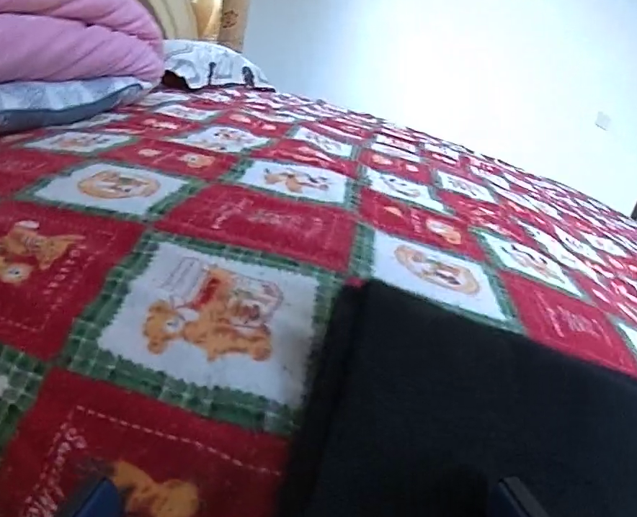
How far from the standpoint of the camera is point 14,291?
0.141 m

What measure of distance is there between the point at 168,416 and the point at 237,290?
0.065 m

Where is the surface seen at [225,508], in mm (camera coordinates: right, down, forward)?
(-23, 61, 94)

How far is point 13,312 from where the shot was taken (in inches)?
5.18

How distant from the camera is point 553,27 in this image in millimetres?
1914

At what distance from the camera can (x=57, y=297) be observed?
144mm

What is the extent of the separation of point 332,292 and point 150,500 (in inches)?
4.48

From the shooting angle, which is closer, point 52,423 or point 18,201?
point 52,423

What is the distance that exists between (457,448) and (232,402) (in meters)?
0.066

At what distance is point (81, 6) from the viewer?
394mm

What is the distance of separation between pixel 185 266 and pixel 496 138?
7.774 feet

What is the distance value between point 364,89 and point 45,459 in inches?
91.74

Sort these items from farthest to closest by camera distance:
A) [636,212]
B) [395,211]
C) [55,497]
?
[636,212]
[395,211]
[55,497]

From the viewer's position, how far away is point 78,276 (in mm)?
156

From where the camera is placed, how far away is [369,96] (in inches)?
87.08

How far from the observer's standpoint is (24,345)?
0.122 m

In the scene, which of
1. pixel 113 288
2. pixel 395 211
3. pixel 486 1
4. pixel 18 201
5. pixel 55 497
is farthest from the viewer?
pixel 486 1

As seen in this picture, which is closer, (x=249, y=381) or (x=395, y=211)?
(x=249, y=381)

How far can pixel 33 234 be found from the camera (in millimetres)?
175

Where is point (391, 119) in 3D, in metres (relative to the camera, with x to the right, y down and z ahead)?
(0.382, -0.750, 2.242)

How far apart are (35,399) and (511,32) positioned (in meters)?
2.519

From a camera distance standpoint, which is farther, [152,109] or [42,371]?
[152,109]

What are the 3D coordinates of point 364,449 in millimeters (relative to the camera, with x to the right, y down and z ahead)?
(12, 46, 99)
